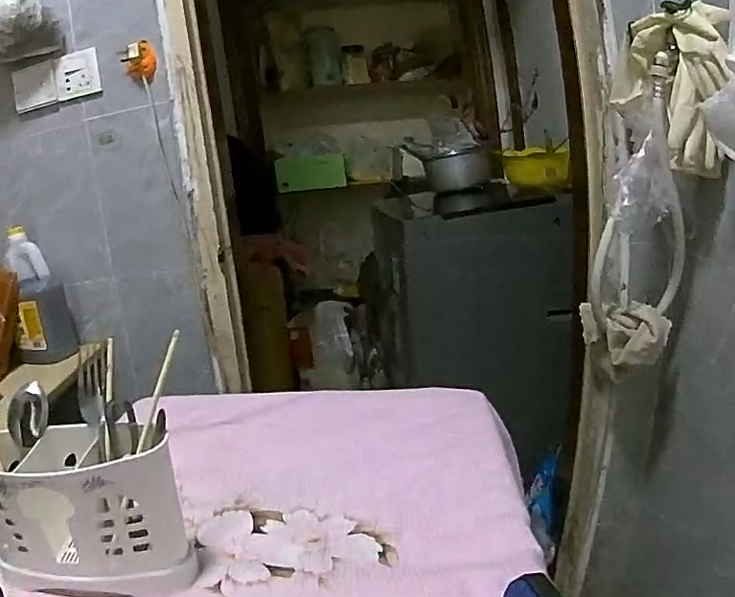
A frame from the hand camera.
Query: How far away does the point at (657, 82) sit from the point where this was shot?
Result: 30.5in
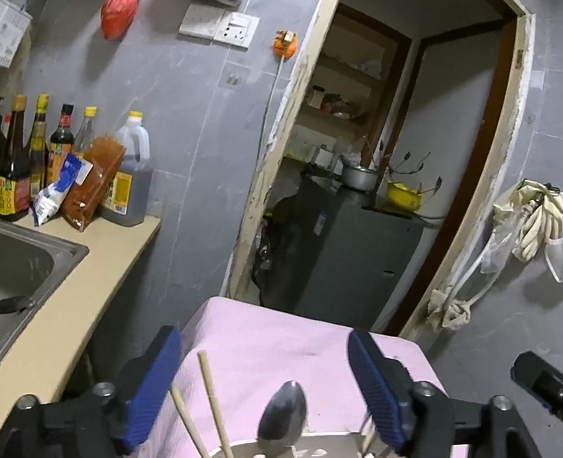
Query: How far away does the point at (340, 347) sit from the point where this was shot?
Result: 18.4in
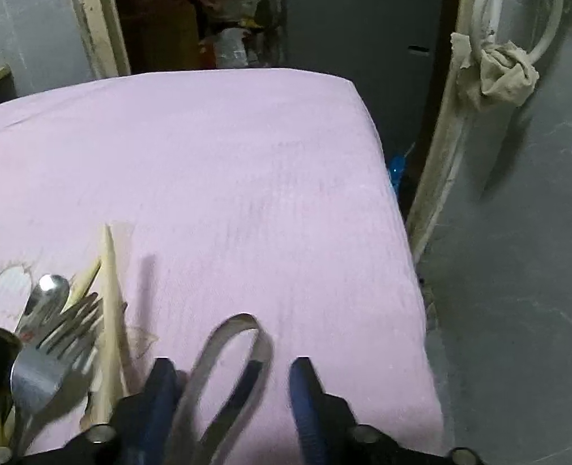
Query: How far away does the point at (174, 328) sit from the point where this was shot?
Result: 5.1in
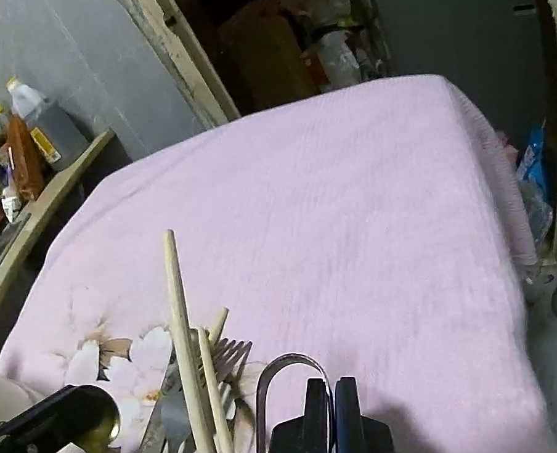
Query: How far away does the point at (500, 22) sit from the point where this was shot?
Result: 30.4in
